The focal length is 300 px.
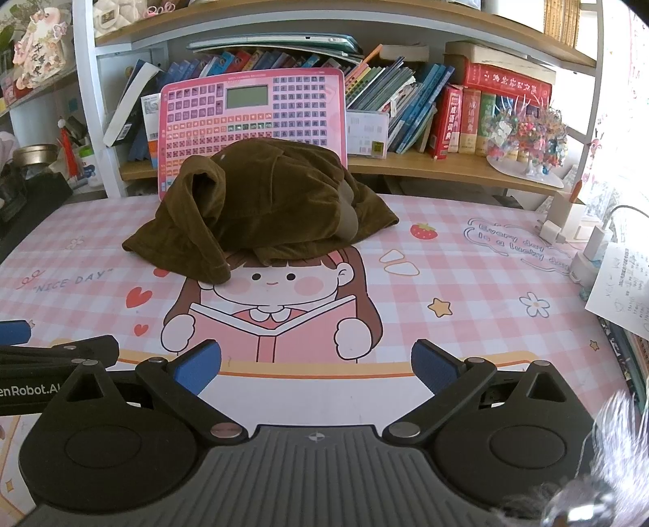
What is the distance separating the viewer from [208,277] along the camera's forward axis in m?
0.308

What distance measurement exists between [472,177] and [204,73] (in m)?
0.512

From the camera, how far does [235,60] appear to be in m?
0.426

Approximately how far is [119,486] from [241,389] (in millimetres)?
194

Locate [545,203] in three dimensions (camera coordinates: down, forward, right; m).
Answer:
(-0.202, 0.709, 0.705)

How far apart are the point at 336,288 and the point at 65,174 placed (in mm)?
735

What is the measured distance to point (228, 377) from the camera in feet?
0.741

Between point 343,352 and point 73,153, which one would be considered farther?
point 73,153

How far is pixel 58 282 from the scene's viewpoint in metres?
0.312

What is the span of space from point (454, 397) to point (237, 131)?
0.472 m

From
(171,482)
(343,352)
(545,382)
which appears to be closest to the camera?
(171,482)

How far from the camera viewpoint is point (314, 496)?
0.039m

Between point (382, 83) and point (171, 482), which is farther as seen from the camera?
point (382, 83)

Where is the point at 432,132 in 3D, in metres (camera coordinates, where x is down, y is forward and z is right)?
(-0.256, 0.493, 0.220)

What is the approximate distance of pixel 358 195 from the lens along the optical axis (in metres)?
0.392

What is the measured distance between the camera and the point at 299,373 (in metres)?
0.229

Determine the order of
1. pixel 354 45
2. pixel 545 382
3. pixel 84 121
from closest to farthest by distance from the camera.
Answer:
pixel 545 382 < pixel 354 45 < pixel 84 121

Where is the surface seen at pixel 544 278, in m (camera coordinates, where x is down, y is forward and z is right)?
(0.011, 0.309, 0.299)

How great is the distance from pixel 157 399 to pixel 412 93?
54.7 cm

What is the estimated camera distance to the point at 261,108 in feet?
1.399

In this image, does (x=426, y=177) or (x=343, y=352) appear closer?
(x=343, y=352)

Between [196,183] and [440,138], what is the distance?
1.406 ft

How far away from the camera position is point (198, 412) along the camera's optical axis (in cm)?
6.0
